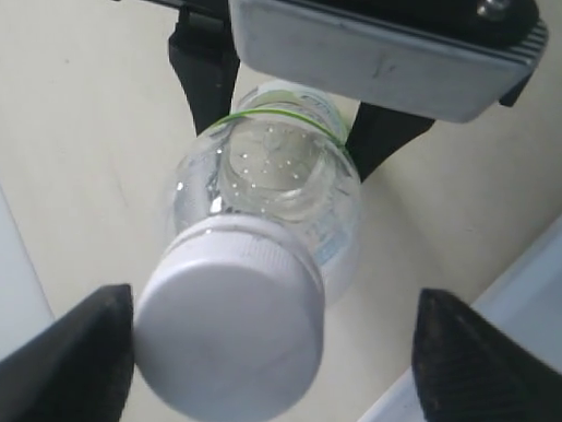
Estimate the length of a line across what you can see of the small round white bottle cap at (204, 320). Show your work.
True size ≈ 3.7 cm
Edge pixels: (135, 320), (323, 320)
Size in the image = 323 − 135 = 188 px
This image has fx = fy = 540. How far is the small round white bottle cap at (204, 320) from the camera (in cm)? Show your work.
Distance = focal length × true size ÷ size in the image = 540 × 3.7 ÷ 188 = 10.6 cm
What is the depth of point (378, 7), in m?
0.111
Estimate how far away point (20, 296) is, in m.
0.472
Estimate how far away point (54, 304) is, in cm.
48.2
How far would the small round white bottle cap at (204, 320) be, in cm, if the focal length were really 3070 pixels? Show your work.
Distance = focal length × true size ÷ size in the image = 3070 × 3.7 ÷ 188 = 60.4 cm
